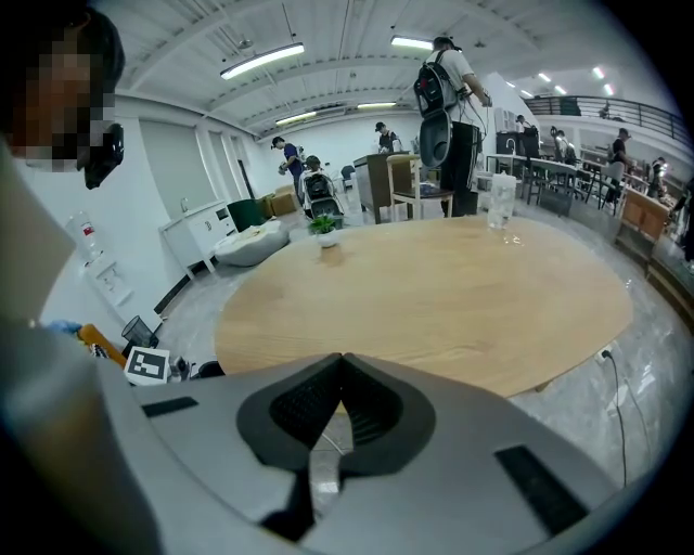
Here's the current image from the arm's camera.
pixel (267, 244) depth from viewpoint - 64 in.
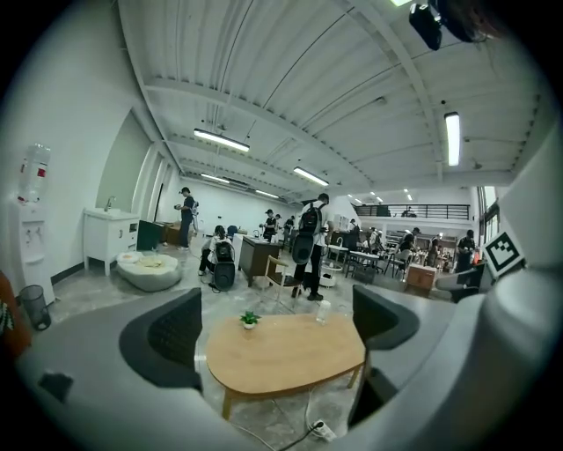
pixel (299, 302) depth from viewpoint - 73 in.
